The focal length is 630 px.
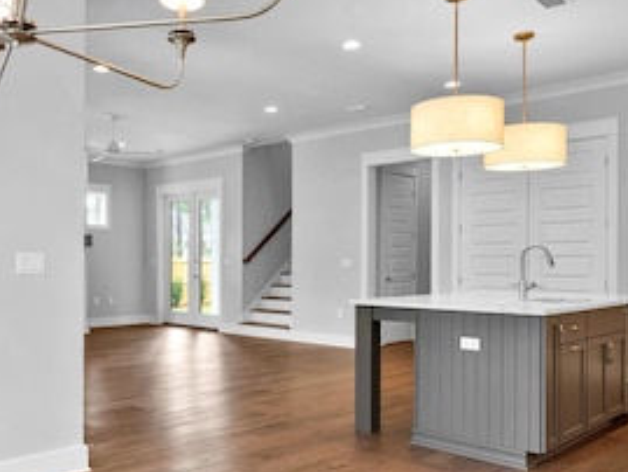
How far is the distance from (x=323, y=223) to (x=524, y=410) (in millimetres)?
5301

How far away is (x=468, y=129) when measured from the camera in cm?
382

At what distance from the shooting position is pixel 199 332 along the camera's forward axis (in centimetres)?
971

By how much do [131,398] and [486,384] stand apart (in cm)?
280

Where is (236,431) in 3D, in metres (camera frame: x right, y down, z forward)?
(-0.54, 1.30, 4.08)

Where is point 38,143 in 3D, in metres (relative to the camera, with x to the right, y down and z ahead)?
(-1.39, -0.46, 2.99)

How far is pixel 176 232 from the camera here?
35.5ft

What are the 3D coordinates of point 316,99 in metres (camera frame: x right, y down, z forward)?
(-0.04, -1.49, 7.11)

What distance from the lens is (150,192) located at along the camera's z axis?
10998 millimetres

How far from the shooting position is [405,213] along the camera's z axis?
29.4 ft

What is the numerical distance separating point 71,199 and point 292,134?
5953mm

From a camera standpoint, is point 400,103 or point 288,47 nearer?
point 288,47

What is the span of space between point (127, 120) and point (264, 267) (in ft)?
11.8

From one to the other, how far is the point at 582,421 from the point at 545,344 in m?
0.81

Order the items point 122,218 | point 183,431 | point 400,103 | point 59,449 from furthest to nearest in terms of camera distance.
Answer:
1. point 122,218
2. point 400,103
3. point 183,431
4. point 59,449

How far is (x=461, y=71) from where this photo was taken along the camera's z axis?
20.4ft

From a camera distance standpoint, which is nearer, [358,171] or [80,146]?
[80,146]

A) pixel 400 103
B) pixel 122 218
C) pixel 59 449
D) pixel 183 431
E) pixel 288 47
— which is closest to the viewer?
pixel 59 449

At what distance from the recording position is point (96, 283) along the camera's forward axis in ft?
33.2

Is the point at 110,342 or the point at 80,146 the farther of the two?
the point at 110,342

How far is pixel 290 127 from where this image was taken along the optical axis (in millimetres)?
8489

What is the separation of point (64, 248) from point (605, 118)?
544cm

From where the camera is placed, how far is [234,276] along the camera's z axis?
385 inches
